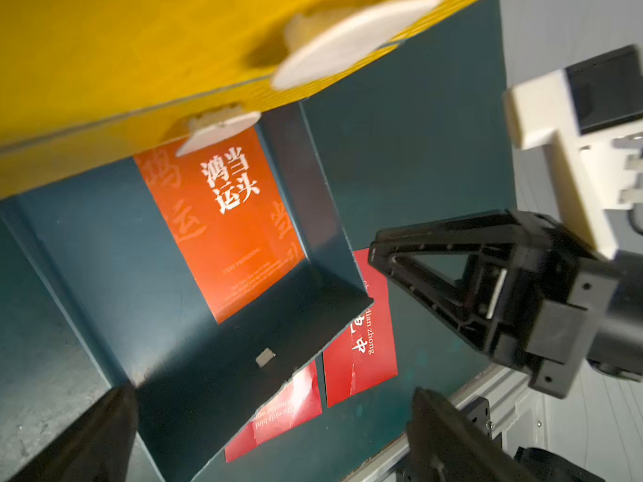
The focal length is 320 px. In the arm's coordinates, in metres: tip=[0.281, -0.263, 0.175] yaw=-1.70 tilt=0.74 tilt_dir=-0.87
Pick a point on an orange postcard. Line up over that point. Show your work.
Orange postcard: pixel (228, 229)
Where the gripper would land: (159, 313)
Error right in the picture ≈ 0.052 m
Error up in the picture ≈ 0.059 m
Picture right, in the arm's axes = (cos(yaw), sin(yaw)) = (cos(-1.70), sin(-1.70)) = (-0.129, -0.992)
Picture up, in the arm's axes = (-sin(yaw), cos(yaw)) = (0.992, -0.129)
Move = error right * picture right + error up * picture up = 0.052 * (-0.129, -0.992) + 0.059 * (0.992, -0.129) = (0.052, -0.059) m
Goal = tip + move = (0.281, -0.263) + (0.052, -0.059) = (0.333, -0.322) m
Length of the move = sqrt(0.052^2 + (-0.059)^2) = 0.079 m
Lined up to begin with (within 0.02 m)? 0.079 >= 0.02, so no
